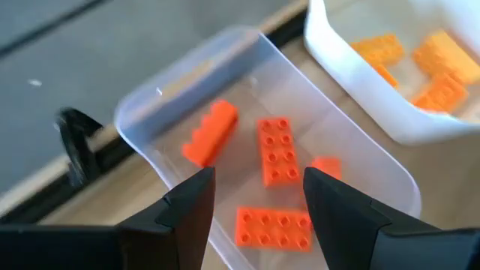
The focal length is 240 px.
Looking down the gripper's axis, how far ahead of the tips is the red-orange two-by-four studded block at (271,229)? approximately 0.067 meters
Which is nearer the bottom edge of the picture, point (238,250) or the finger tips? point (238,250)
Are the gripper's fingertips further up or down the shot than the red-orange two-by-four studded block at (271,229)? up
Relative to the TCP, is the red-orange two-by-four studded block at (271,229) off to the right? yes
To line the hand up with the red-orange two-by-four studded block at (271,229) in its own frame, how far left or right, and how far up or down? right by 0.014 meters, down by 0.085 meters
